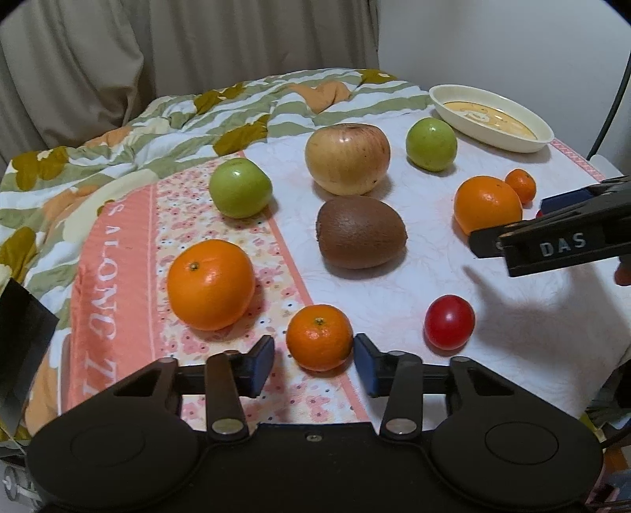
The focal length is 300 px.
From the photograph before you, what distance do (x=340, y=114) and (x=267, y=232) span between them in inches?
28.34

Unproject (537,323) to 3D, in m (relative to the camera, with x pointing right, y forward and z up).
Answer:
(0.160, 0.167, -0.034)

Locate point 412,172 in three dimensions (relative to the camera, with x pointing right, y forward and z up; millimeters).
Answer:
(99, 275, 105)

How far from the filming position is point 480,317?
176mm

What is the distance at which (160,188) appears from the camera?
29.2cm

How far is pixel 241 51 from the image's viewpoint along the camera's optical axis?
1.044 metres

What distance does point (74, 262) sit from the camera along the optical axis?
505 millimetres

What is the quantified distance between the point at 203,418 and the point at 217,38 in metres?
1.442

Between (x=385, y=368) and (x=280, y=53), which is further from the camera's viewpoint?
(x=280, y=53)

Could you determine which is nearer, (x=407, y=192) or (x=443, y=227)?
(x=443, y=227)

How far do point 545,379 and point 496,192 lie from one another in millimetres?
138

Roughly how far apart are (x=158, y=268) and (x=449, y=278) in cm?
22.9

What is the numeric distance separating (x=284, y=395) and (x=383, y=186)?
201 mm

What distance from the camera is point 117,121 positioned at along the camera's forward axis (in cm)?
96.2

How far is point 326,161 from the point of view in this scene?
0.218 meters

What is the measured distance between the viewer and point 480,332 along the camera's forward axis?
169 mm

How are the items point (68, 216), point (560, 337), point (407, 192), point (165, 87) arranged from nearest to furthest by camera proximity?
point (560, 337)
point (407, 192)
point (68, 216)
point (165, 87)

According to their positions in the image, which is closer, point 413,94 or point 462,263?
point 462,263

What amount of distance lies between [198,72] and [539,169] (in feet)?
4.573

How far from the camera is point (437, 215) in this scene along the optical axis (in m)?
0.236

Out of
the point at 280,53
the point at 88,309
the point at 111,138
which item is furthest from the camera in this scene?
the point at 280,53

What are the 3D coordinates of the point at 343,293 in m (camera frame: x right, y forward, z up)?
(0.019, 0.197, -0.012)

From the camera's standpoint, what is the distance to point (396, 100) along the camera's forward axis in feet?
2.637
